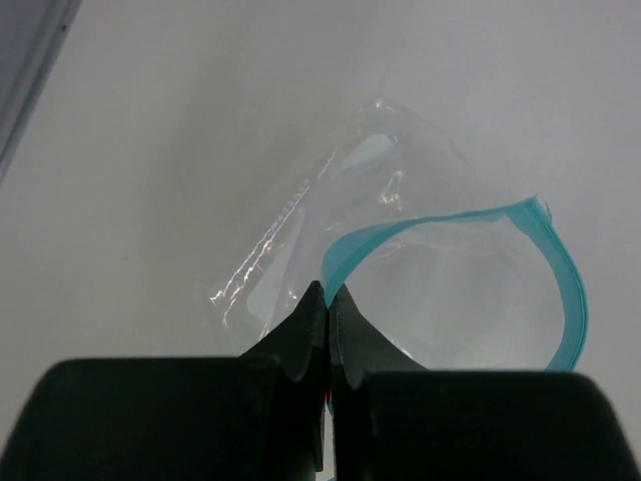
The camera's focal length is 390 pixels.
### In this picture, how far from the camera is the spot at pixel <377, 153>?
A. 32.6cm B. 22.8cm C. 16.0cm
A

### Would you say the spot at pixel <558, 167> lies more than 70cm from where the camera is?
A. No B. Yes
A

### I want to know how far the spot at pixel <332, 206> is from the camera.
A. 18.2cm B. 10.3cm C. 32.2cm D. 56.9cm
C

